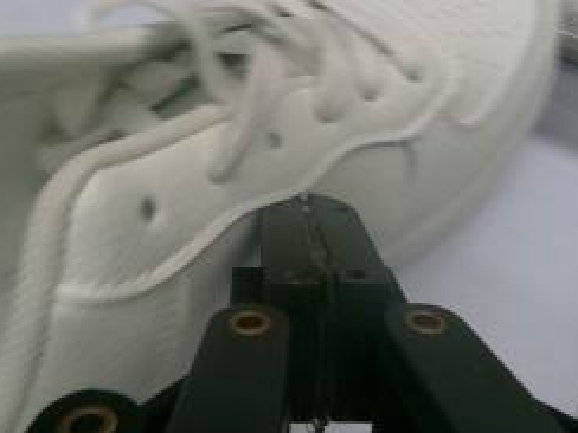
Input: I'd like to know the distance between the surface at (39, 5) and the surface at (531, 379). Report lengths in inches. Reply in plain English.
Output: That's roughly 10.0 inches.
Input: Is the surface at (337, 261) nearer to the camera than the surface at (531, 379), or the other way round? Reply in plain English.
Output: Closer: the surface at (337, 261)
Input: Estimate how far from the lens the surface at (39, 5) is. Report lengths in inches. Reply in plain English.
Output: Estimated at 9.1 inches.
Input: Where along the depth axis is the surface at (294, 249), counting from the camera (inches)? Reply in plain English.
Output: Somewhere near 3.5 inches.
